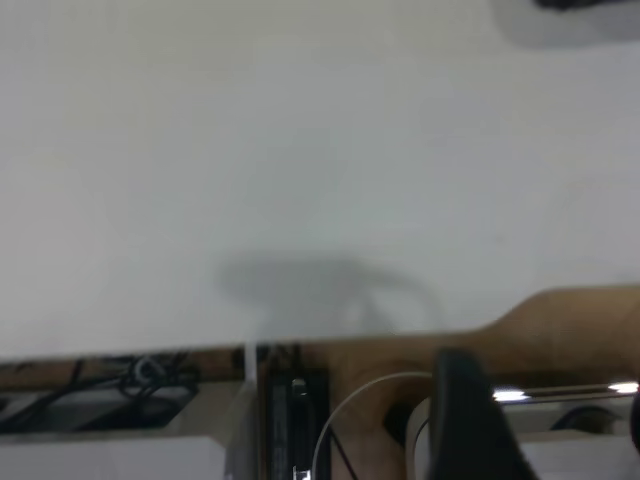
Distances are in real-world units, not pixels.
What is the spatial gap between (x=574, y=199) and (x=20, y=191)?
1.278 feet

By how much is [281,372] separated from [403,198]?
918mm

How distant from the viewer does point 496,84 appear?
1.424 ft

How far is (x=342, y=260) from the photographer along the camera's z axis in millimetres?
433

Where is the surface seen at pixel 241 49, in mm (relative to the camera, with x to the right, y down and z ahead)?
(-61, -141, 437)

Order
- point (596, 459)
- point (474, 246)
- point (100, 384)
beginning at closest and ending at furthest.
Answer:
1. point (474, 246)
2. point (596, 459)
3. point (100, 384)

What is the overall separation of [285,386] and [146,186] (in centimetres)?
89.9

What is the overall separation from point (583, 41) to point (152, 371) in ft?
3.272

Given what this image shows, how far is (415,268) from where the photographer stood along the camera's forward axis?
43.2 cm

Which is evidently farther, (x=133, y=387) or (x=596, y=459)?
(x=133, y=387)

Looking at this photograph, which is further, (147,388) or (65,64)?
(147,388)

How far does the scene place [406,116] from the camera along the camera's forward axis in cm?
43.5

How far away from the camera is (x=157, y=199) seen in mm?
436

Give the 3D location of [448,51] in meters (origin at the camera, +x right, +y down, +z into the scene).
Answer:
(0.086, -0.138, 0.435)

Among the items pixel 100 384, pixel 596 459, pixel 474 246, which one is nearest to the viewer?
pixel 474 246

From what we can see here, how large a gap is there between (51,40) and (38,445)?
23.35 inches

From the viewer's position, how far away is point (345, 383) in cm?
132.5

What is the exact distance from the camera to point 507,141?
1.421ft

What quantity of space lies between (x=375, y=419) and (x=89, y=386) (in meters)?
0.583

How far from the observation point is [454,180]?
433 millimetres

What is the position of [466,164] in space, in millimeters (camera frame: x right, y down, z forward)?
(99, -59, 433)

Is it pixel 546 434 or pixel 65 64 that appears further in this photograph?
pixel 546 434

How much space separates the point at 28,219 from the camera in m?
0.437
